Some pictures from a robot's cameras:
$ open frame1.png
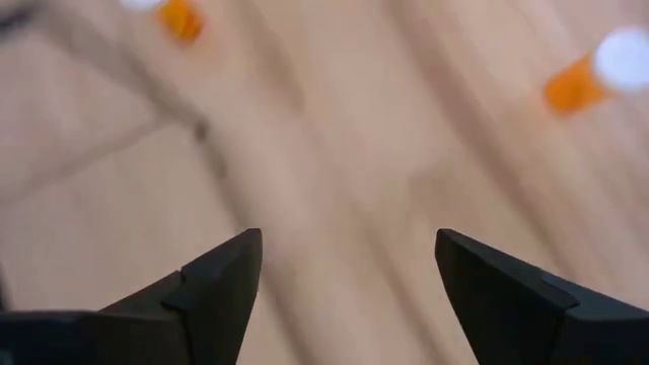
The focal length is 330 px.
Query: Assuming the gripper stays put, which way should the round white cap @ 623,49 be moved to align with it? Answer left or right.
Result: Left.
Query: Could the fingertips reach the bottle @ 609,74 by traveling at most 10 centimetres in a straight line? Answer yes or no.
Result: No.
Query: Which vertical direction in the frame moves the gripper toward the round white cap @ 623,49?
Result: Up.
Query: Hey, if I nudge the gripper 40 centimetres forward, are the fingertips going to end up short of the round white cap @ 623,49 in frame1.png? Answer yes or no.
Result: No.
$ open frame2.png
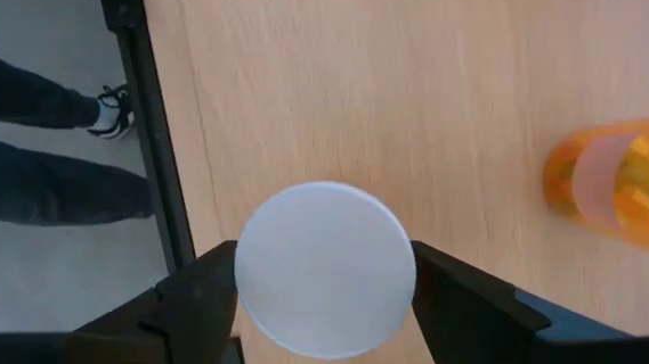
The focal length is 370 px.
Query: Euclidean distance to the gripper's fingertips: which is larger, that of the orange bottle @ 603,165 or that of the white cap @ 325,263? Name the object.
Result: The orange bottle.
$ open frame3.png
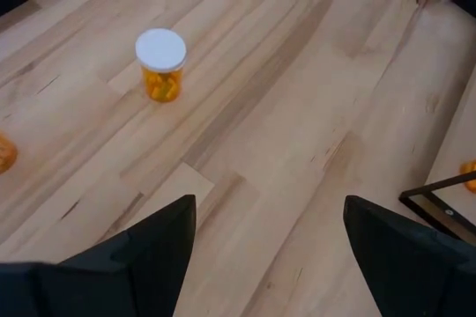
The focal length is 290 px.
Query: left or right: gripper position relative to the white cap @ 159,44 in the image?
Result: Right.
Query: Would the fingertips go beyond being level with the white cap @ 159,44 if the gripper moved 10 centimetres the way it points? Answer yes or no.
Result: No.
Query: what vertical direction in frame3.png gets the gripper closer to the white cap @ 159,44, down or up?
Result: Up.
